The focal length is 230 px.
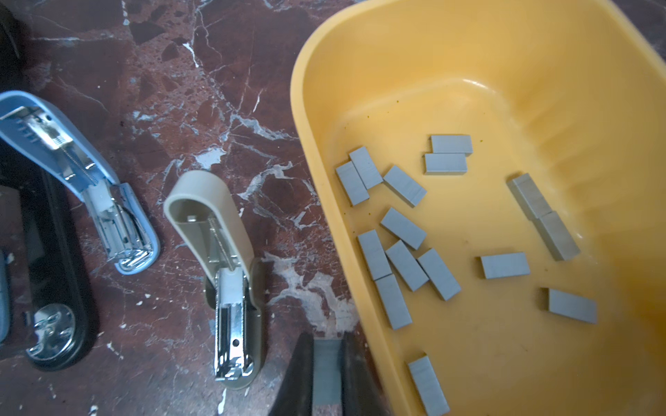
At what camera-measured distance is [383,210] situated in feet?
0.51

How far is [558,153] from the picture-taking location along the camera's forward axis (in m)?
0.15

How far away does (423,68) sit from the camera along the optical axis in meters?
0.16

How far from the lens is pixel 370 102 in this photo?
0.566 ft

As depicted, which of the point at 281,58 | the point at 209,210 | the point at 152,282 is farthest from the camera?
the point at 281,58

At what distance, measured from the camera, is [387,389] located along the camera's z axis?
0.08 m

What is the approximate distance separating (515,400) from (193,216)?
0.621 feet

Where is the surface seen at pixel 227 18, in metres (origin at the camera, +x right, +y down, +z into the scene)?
(-0.083, -0.154, 0.202)

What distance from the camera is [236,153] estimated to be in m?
0.17

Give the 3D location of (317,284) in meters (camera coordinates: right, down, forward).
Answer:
(-0.005, 0.044, 0.149)

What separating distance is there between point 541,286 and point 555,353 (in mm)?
34

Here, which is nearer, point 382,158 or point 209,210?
point 209,210

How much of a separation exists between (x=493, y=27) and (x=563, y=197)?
0.11m

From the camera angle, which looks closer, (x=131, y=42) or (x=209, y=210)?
(x=209, y=210)

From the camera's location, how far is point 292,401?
6.1 cm

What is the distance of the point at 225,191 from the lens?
0.10 metres

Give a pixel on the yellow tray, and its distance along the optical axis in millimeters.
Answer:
(299, 107), 104 millimeters

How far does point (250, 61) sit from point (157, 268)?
0.527 ft
